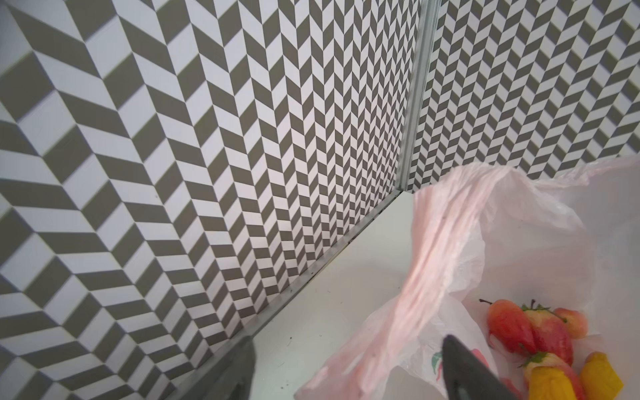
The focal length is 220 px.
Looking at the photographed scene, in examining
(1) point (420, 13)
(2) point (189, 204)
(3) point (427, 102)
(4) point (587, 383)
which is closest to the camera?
(2) point (189, 204)

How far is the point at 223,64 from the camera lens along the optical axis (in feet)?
0.70

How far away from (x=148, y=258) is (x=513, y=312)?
1.504 feet

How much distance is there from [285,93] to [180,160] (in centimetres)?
14.6

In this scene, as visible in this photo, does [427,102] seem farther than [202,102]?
Yes

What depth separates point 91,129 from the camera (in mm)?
157

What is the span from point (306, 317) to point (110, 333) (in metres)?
0.23

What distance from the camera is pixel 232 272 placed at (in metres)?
0.30

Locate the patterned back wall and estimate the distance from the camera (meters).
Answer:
(242, 173), 0.267 meters

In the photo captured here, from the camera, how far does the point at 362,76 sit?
407mm

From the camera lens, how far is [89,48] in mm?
147

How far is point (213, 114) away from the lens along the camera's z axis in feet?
0.72

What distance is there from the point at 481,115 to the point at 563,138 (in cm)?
17.2

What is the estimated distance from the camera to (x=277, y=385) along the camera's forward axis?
292 millimetres

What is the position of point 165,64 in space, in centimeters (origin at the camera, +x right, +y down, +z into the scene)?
(-14.1, -11.4, 17.9)

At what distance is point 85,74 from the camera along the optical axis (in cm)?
14.8

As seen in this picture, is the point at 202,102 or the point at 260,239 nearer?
the point at 202,102

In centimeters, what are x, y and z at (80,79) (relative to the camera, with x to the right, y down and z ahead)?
(-17.1, -8.4, 14.7)
